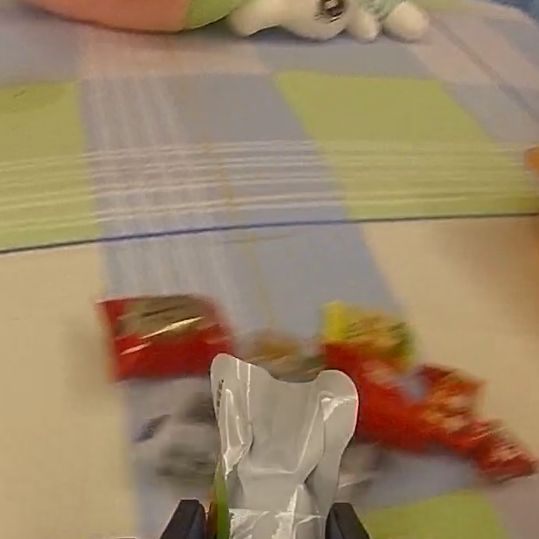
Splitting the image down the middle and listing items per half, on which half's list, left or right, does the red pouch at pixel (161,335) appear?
left
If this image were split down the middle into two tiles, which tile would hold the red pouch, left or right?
left
